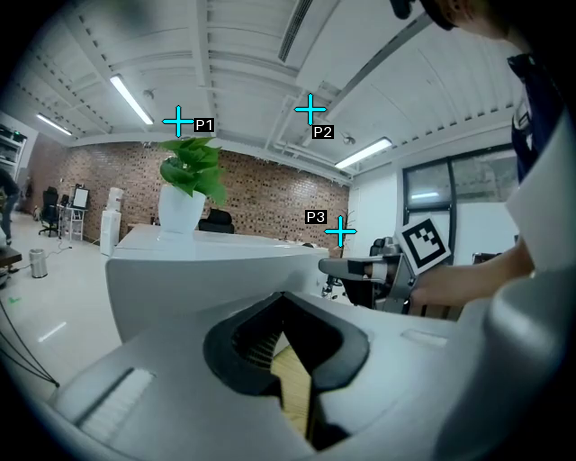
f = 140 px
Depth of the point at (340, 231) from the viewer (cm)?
335 cm
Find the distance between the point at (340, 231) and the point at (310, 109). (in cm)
273 cm
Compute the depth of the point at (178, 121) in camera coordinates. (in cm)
192 cm
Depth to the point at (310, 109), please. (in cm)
169 cm
